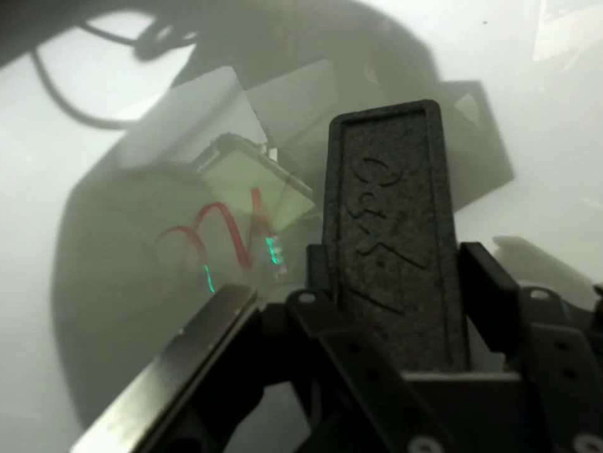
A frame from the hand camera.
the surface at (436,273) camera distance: 0.16 m
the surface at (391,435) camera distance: 0.07 m
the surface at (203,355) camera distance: 0.10 m
